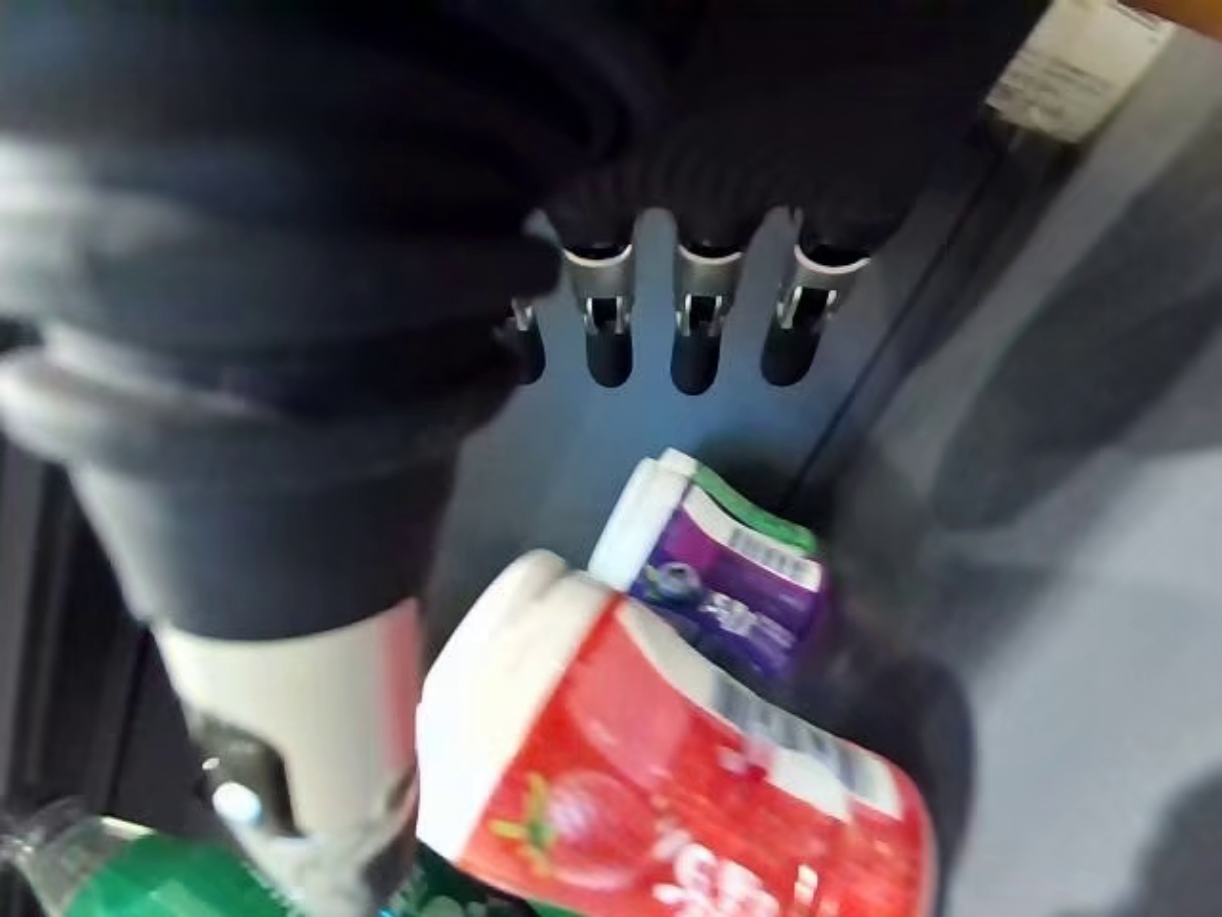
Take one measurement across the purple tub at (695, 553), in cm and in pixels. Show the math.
Physical span ≈ 10.3 cm
Edge pixels: (617, 504), (816, 629)
Span in the image = sqrt((816 - 617)^2 + (629 - 504)^2) = 235 px
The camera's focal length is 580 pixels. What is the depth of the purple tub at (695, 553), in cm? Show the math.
Depth = focal length * physical span / span in the image = 580 * 10.3 / 235 = 25.4 cm
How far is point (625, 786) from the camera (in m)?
0.127
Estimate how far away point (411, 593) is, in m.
0.071
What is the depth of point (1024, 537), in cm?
15.5
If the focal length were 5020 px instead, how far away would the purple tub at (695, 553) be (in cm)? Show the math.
Depth = focal length * physical span / span in the image = 5020 * 10.3 / 235 = 220.0 cm
